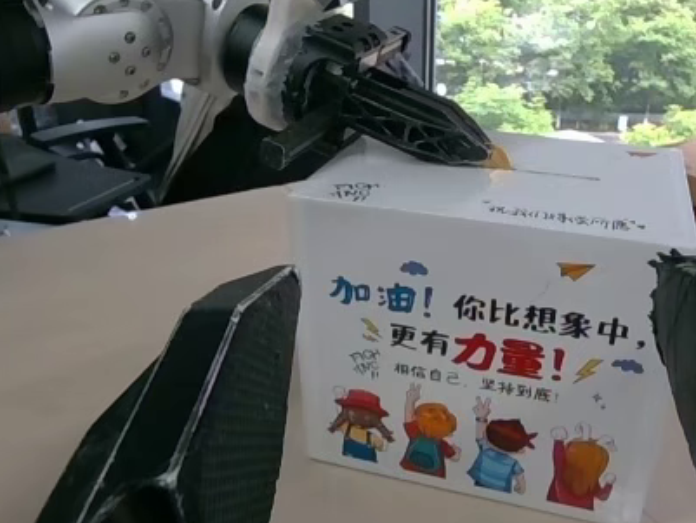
Range to the coin near column 497, row 157 in cm? Round it.
35cm
what depth is the surface at column 613, row 471 at
Report lengths in cm. Round it.
33cm
Compute the depth of the surface at column 70, row 68 in camera coordinates. Report lengths in cm. Round it.
32cm
Is the surface at column 342, row 264 more distant from the camera than 20cm?
yep
Compute the depth of the surface at column 462, row 426 in camera coordinates. Report lengths in cm. Round it.
35cm
With the surface at column 563, row 244 as zero, what's the depth of the surface at column 393, row 73 in cm? Round it.
5cm
Tell me how far into the scene the surface at column 365, row 91 sits, measured from the camera. Report lengths in cm. Round it.
33cm
